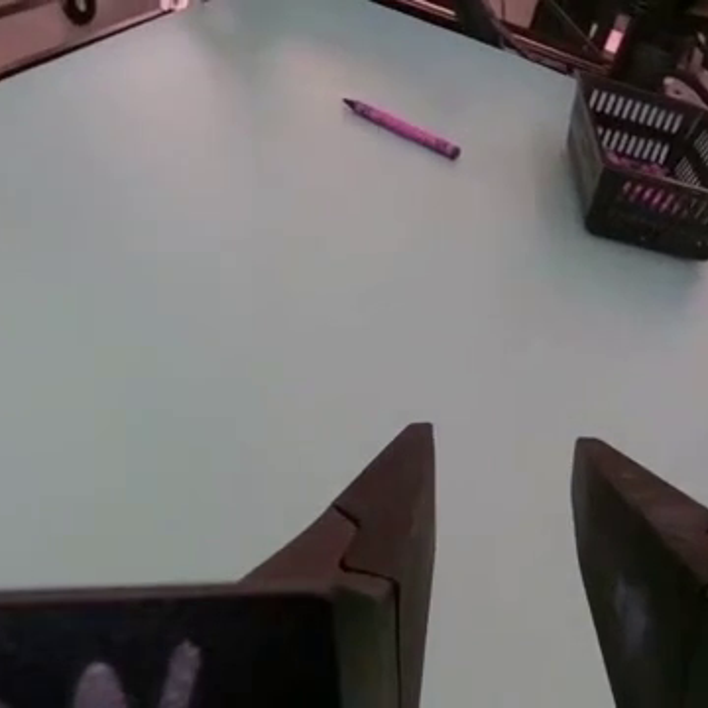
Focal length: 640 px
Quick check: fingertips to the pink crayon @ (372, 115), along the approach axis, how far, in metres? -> Approx. 0.367 m
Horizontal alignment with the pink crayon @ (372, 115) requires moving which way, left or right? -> Left
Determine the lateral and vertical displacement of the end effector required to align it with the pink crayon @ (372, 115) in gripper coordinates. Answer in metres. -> Left 0.062 m, up 0.058 m
